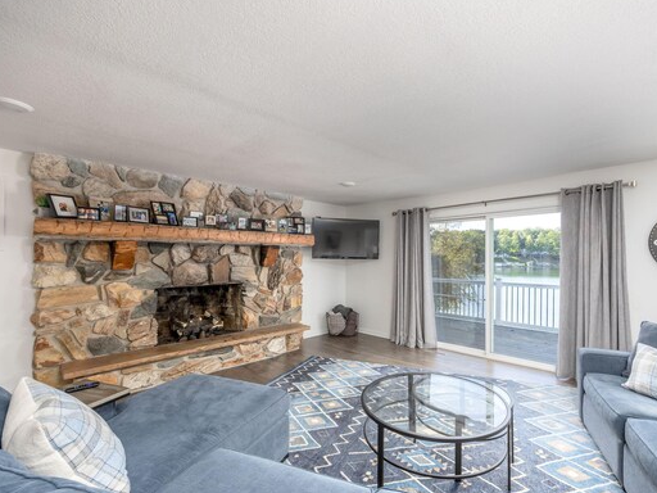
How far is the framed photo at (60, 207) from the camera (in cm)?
290.4
